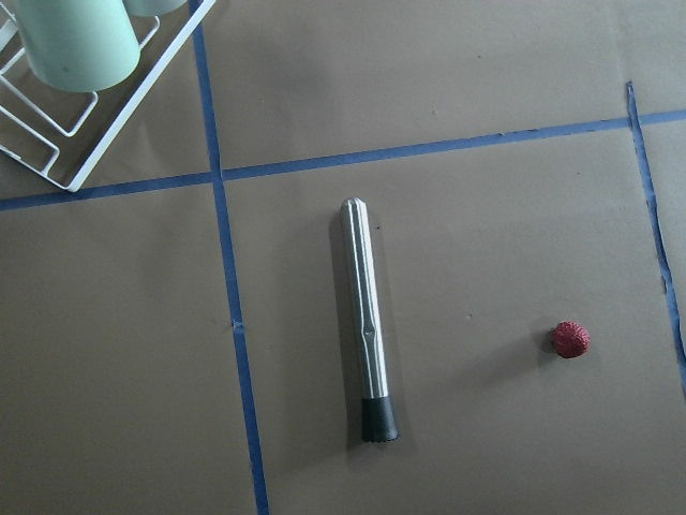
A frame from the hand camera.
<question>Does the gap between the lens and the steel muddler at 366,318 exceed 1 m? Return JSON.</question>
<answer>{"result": false}</answer>
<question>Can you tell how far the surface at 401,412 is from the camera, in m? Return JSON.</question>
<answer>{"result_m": 0.439}</answer>
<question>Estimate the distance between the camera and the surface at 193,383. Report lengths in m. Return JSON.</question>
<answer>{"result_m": 0.427}</answer>
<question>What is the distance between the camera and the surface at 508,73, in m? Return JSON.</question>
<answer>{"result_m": 0.477}</answer>
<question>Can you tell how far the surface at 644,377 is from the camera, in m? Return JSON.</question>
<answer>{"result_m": 0.460}</answer>
